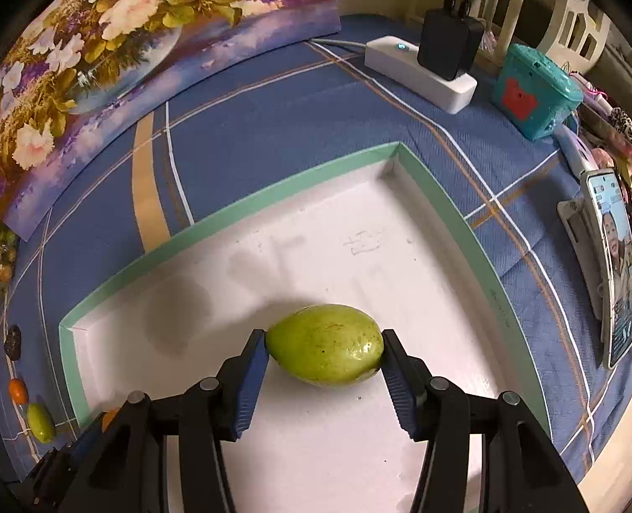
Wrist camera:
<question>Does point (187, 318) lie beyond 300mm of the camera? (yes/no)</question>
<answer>no</answer>
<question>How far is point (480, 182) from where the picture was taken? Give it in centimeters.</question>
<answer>15.5</answer>
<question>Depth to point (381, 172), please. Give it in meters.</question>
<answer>0.155</answer>
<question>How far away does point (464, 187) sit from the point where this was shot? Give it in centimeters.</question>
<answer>15.5</answer>
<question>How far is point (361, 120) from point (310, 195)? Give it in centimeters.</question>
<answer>8.8</answer>
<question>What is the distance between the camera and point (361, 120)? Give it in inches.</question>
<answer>7.1</answer>
